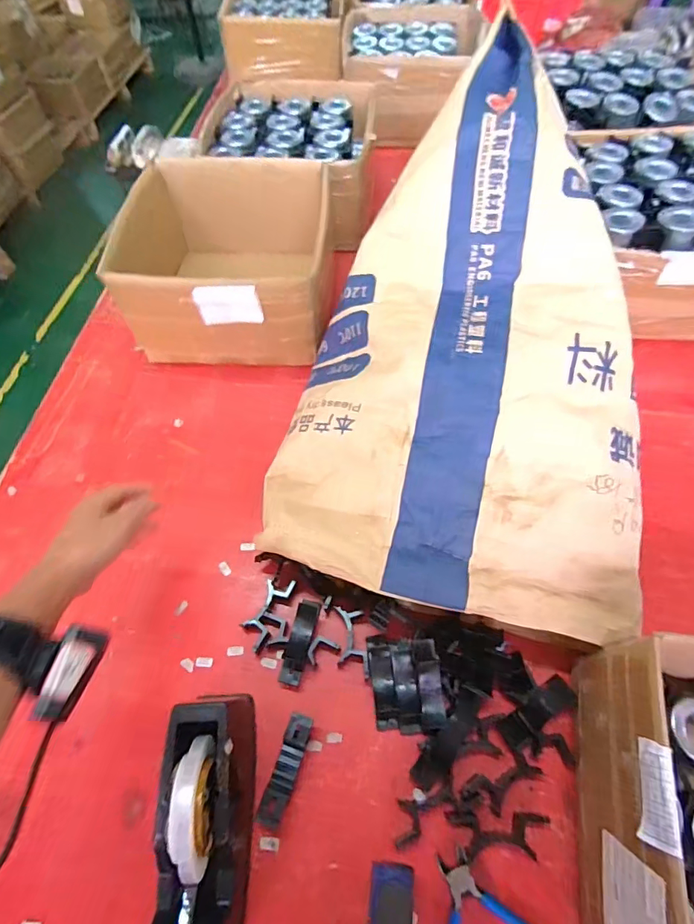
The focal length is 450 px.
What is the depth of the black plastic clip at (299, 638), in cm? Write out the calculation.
Endpoints: (310, 600), (288, 688)
True span ≈ 11.1 cm
Span in the image = √((310 - 288)² + (688 - 600)²) = 91 px
Distance from the camera = focal length · true span / span in the image = 450 · 11.1 / 91 = 54.9 cm
